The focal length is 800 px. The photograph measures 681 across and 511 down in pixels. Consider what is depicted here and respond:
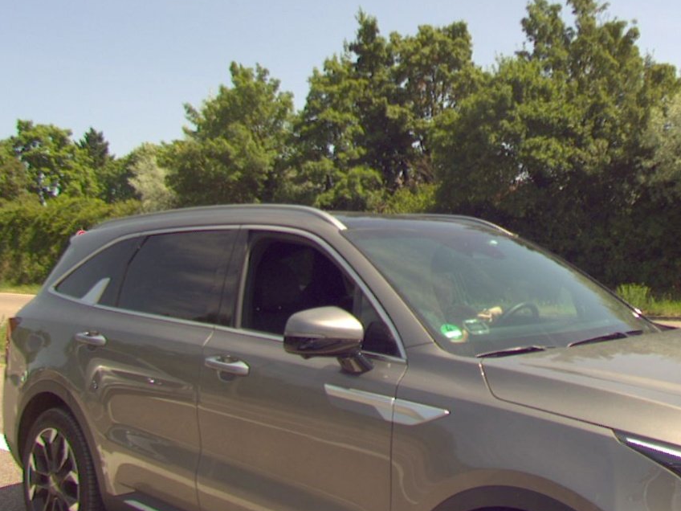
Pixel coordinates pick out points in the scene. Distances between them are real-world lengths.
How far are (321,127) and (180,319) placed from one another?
26.8 metres

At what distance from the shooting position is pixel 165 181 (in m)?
31.6

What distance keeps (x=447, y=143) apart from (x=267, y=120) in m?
9.10

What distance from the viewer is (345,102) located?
29.7 metres

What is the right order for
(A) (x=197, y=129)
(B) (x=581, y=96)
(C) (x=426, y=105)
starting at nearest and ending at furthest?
(B) (x=581, y=96) < (A) (x=197, y=129) < (C) (x=426, y=105)

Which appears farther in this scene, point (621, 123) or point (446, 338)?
point (621, 123)

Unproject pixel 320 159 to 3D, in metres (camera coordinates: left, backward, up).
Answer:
(0.65, -29.53, 3.42)

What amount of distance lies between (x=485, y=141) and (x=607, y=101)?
4271 millimetres

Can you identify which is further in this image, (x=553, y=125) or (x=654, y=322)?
(x=553, y=125)

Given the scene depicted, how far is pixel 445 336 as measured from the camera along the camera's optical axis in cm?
372

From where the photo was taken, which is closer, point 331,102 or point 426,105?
point 331,102

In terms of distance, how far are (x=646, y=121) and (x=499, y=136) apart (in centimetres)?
428

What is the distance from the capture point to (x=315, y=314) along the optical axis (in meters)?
3.80

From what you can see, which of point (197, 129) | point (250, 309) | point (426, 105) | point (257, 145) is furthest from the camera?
point (426, 105)

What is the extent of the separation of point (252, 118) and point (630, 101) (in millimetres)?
14956

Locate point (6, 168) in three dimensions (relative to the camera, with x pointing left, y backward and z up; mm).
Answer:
(29645, -75515, 7602)

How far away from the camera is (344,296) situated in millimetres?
4882

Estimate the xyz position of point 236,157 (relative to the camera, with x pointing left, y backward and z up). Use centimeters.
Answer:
(373, -3004, 349)

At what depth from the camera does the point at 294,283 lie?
3.67 metres

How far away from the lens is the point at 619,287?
370cm

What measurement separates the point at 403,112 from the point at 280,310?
26.4m

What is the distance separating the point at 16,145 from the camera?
83280mm

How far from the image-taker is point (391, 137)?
104 feet
